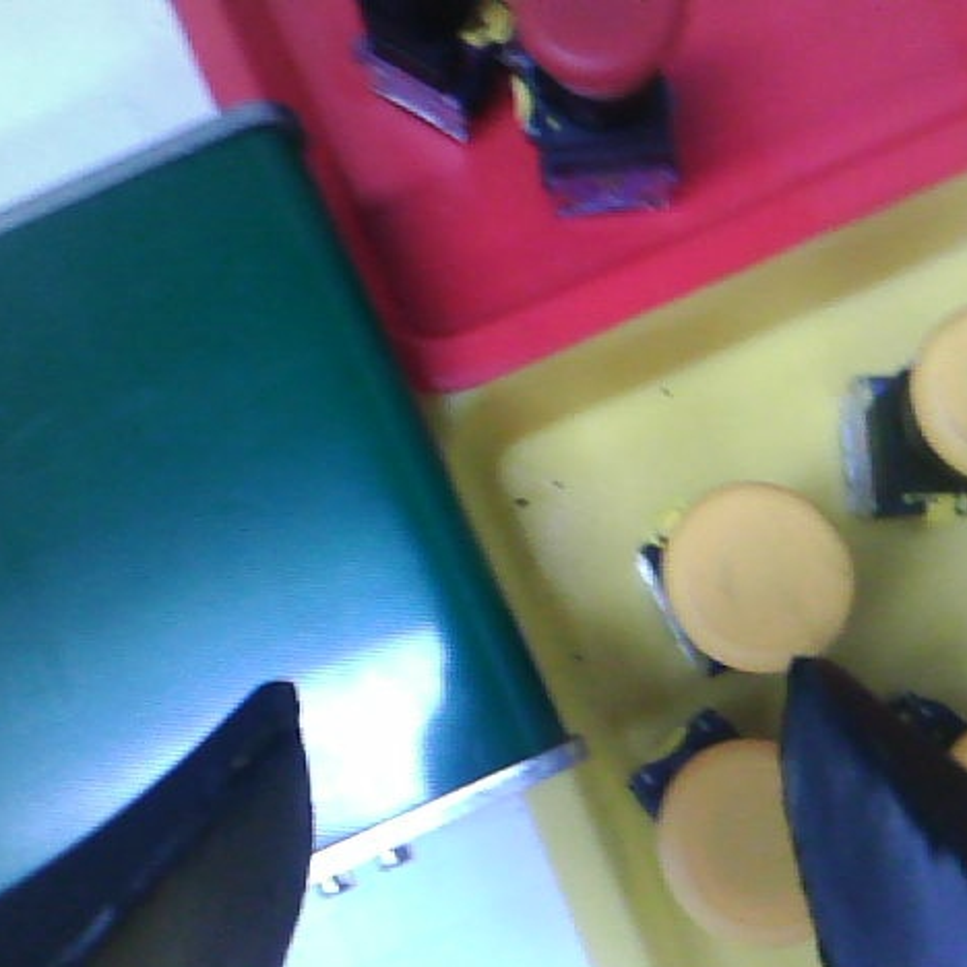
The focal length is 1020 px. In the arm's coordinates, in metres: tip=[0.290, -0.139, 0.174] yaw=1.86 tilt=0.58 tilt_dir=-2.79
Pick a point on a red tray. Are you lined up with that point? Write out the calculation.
Red tray: pixel (823, 108)
Where the gripper would land: (580, 729)
Offset right in the picture ≈ 0.076 m
Offset up in the picture ≈ 0.174 m
Picture right, in the arm's axes = (cos(yaw), sin(yaw)) = (cos(1.86), sin(1.86)) = (-0.285, 0.958)
Picture up, in the arm's axes = (-sin(yaw), cos(yaw)) = (-0.958, -0.285)
Move = offset right × picture right + offset up × picture up = 0.076 × (-0.285, 0.958) + 0.174 × (-0.958, -0.285) = (-0.188, 0.023) m
Target = tip + move = (0.290, -0.139) + (-0.188, 0.023) = (0.102, -0.116) m
Length of the move = √((-0.188)² + 0.023²) = 0.189 m
Lined up (within 0.02 m)? 0.189 ≥ 0.02, so no
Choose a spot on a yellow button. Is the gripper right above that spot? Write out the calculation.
Yellow button: pixel (759, 569)
Where the gripper would land: (580, 729)
Offset right in the picture ≈ 0.037 m
Offset up in the picture ≈ 0.031 m
Picture right, in the arm's axes = (cos(yaw), sin(yaw)) = (cos(1.86), sin(1.86)) = (-0.285, 0.958)
Picture up, in the arm's axes = (-sin(yaw), cos(yaw)) = (-0.958, -0.285)
Move = offset right × picture right + offset up × picture up = 0.037 × (-0.285, 0.958) + 0.031 × (-0.958, -0.285) = (-0.040, 0.027) m
Target = tip + move = (0.290, -0.139) + (-0.040, 0.027) = (0.250, -0.112) m
Length of the move = √((-0.040)² + 0.027²) = 0.048 m
Lined up (within 0.02 m)? 0.048 ≥ 0.02, so no
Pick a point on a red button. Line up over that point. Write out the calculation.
Red button: pixel (604, 50)
Where the gripper would land: (580, 729)
Offset right in the picture ≈ 0.010 m
Offset up in the picture ≈ 0.146 m
Picture right, in the arm's axes = (cos(yaw), sin(yaw)) = (cos(1.86), sin(1.86)) = (-0.285, 0.958)
Picture up, in the arm's axes = (-sin(yaw), cos(yaw)) = (-0.958, -0.285)
Move = offset right × picture right + offset up × picture up = 0.010 × (-0.285, 0.958) + 0.146 × (-0.958, -0.285) = (-0.143, -0.032) m
Target = tip + move = (0.290, -0.139) + (-0.143, -0.032) = (0.147, -0.171) m
Length of the move = √((-0.143)² + (-0.032)²) = 0.147 m
Lined up before the move (within 0.02 m)? 0.147 ≥ 0.02, so no
